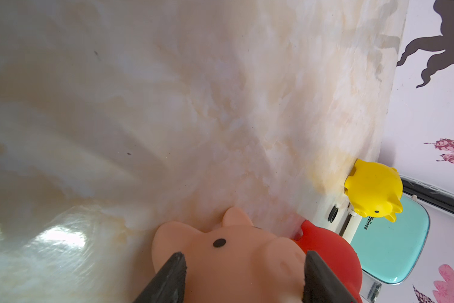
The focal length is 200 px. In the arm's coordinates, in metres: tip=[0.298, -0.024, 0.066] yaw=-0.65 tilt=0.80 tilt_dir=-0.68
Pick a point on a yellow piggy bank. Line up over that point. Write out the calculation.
Yellow piggy bank: at (373, 184)
Where the gripper would land: (179, 205)
Error right in the image ≈ 0.398 m
Error up in the image ≈ -0.173 m, after correcting for the viewing angle (in raw pixels, the point is above the landing spot)
Image right, in the arm's axes = (cos(yaw), sin(yaw)) = (cos(-0.65), sin(-0.65)) = (0.796, -0.605)
Image up, in the arm's axes = (-sin(yaw), cos(yaw)) = (0.605, 0.796)
Move = error right · image right + error up · image up = 0.398 · (0.796, -0.605) + (-0.173) · (0.605, 0.796) = (0.212, -0.378) m
Goal = tip + move = (0.298, -0.024) + (0.212, -0.378) = (0.510, -0.402) m
Distance to move = √(0.212² + (-0.378)²) = 0.433 m
Already lined up (within 0.02 m)? 0.433 ≥ 0.02, so no
